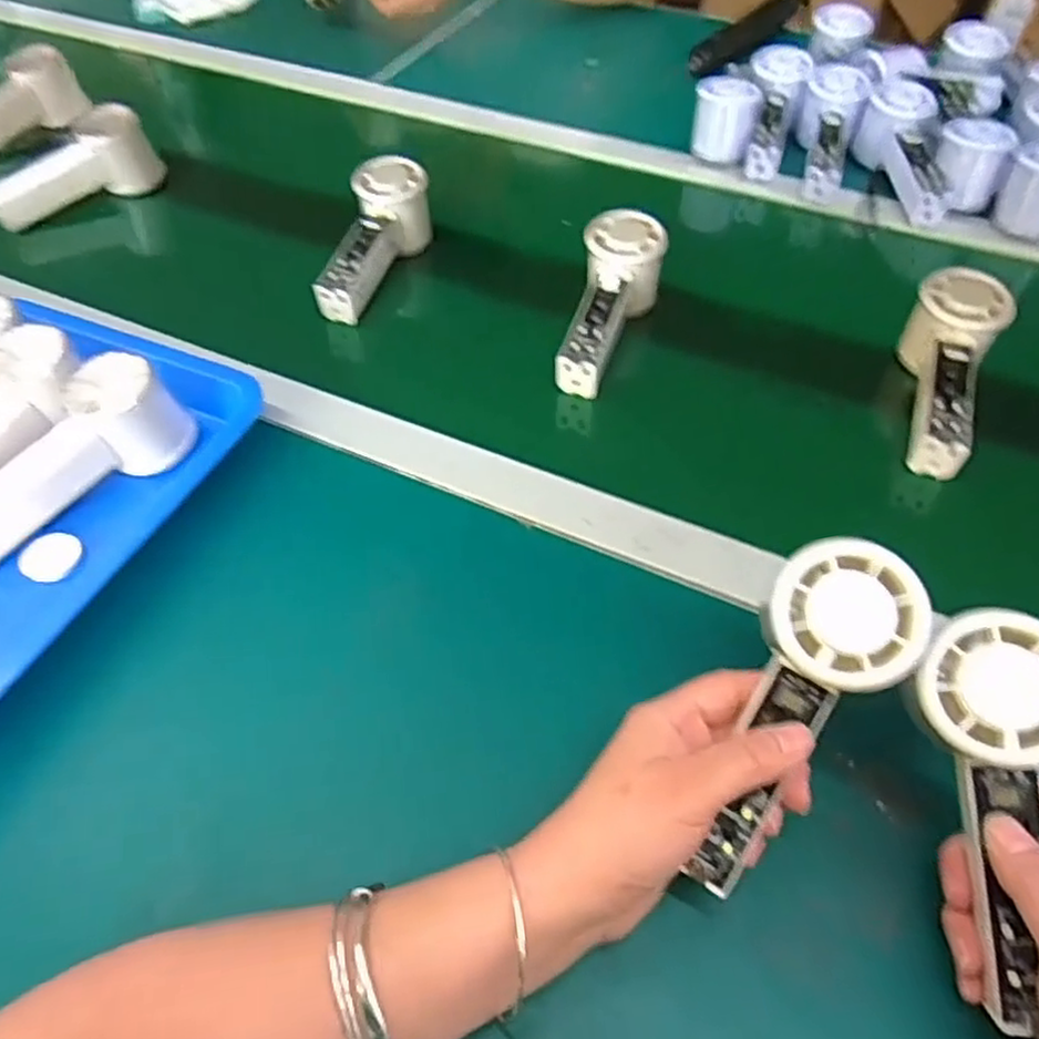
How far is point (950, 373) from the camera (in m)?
0.49
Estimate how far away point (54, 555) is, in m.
0.44
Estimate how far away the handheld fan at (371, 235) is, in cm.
62.1
